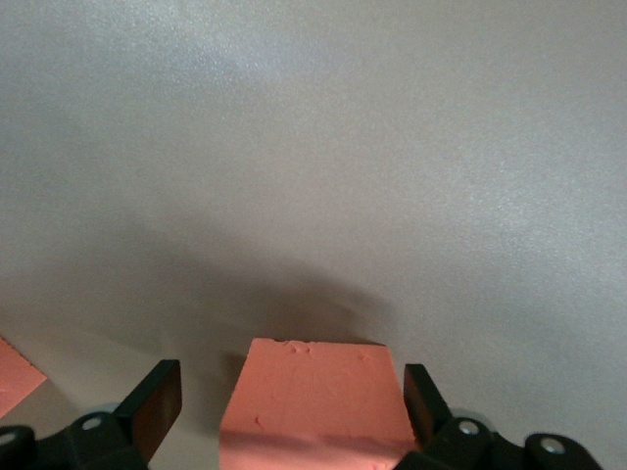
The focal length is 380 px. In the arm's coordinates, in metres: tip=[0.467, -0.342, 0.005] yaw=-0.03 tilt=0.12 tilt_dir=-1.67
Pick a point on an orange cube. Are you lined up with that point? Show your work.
Orange cube: pixel (315, 407)
Where the gripper would land: (292, 382)
Error right in the picture ≈ 0.011 m
Error up in the picture ≈ 0.011 m (measured in the arm's xy plane; from this camera angle, the point appears below the landing spot)
Picture right, in the arm's axes = (cos(yaw), sin(yaw)) = (cos(-0.03), sin(-0.03)) = (1.000, -0.030)
Picture up, in the arm's axes = (-sin(yaw), cos(yaw)) = (0.030, 1.000)
Move = error right * picture right + error up * picture up = 0.011 * (1.000, -0.030) + 0.011 * (0.030, 1.000) = (0.011, 0.011) m
New position = tip + move = (0.467, -0.342) + (0.011, 0.011) = (0.478, -0.331) m
Distance to move = sqrt(0.011^2 + 0.011^2) = 0.016 m
Lined up (within 0.02 m)? 0.016 < 0.02, so yes
